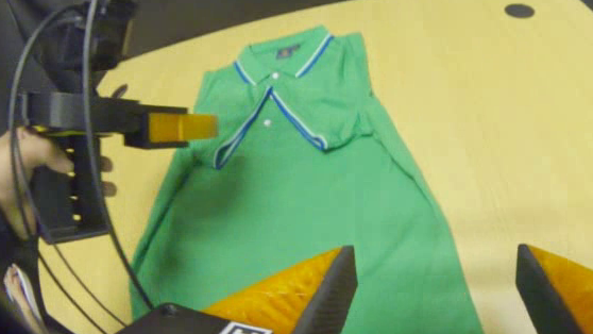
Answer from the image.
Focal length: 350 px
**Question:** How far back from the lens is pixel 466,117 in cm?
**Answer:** 35.8

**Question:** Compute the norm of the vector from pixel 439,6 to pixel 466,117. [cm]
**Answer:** 31.1

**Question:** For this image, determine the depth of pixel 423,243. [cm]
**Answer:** 30.0

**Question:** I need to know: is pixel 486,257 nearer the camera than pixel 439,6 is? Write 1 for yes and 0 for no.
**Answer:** 1

